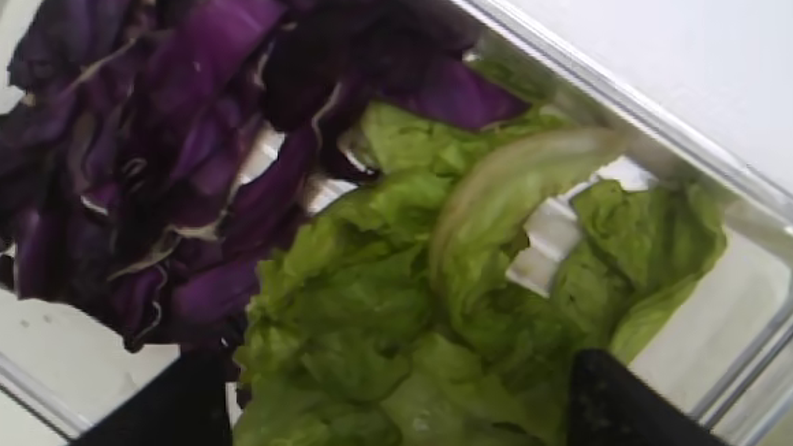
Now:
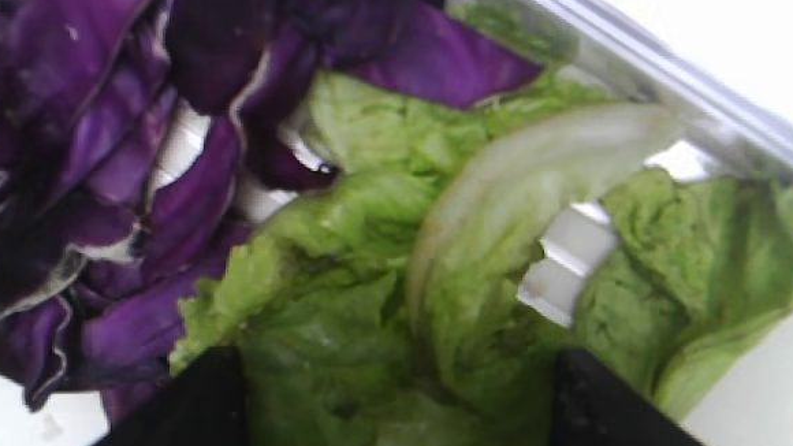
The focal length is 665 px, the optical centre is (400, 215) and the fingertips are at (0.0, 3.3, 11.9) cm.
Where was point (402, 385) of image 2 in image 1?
[424, 328]
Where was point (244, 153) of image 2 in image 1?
[318, 152]
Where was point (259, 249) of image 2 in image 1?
[320, 226]
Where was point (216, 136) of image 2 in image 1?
[289, 146]
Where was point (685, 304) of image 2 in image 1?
[631, 278]
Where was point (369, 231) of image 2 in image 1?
[402, 215]
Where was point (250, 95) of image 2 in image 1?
[325, 112]
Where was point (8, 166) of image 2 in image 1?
[145, 157]
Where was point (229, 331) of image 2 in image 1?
[291, 290]
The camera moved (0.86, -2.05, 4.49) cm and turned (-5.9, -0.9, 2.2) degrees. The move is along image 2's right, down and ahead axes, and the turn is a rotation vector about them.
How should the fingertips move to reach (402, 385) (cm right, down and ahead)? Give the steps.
Same point in image 1: (424, 328)
Lens distortion: small
With the camera's turn undone = (424, 328) rotated by (5.9, 0.9, -2.2) degrees = (437, 257)
Shift in y = 257 - 385 = -128 px
Pixels from centre = 257 - 215 = 42 px
Depth = (focal length · move down - pixels from centre · move ahead) / shift = (665 · (-2.05) - 42 · 4.49) / (-128) = (-1363.25 - 188.58) / (-128) = -1551.83 / (-128) = 12.1 cm
Right of the camera = (x - centre x) · depth / focal length = (402 - 400) · 12.1 / 665 = 0.0 cm
Down from the camera = (y - centre y) · depth / focal length = (385 - 215) · 12.1 / 665 = 3.1 cm
From the fingertips = (right, down, depth) - fingertips = (0.0, 3.1, 12.1) - (0.0, 3.3, 11.9) = (0.0, -0.2, 0.2) cm
Between the fingers? yes
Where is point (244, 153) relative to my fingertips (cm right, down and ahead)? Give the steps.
Same point in image 1: (318, 152)
Lens distortion: small
With the camera's turn undone = (318, 152) rotated by (5.9, 0.9, -2.2) degrees = (324, 85)
Shift in x = 324 - 244 = 80 px
Pixels from centre = 324 - 400 = -76 px
Depth = (focal length · move right - pixels from centre · move ahead) / shift = (665 · 0.86 - (-76) · 4.49) / 80 = (571.9 - (-341.24)) / 80 = 913.14 / 80 = 11.4 cm
Right of the camera = (x - centre x) · depth / focal length = (244 - 400) · 11.4 / 665 = -2.7 cm
Down from the camera = (y - centre y) · depth / focal length = (153 - 215) · 11.4 / 665 = -1.1 cm
From the fingertips = (right, down, depth) - fingertips = (-2.7, -1.1, 11.4) - (0.0, 3.3, 11.9) = (-2.7, -4.4, -0.5) cm
Between the fingers? no
